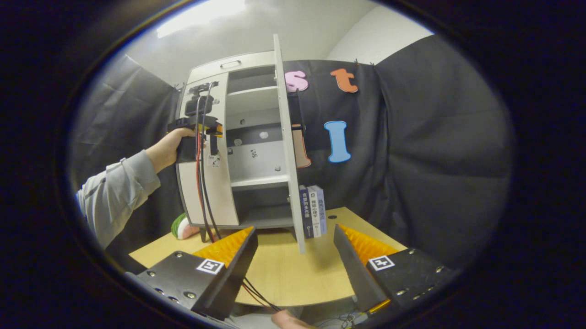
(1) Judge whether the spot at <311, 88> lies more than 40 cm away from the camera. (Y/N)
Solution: Y
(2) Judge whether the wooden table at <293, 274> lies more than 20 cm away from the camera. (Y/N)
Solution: Y
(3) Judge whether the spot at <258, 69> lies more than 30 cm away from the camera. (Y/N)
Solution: Y
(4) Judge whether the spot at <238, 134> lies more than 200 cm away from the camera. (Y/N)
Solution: N
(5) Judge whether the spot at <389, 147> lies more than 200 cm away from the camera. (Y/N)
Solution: N
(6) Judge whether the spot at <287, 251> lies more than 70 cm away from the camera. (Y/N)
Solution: N
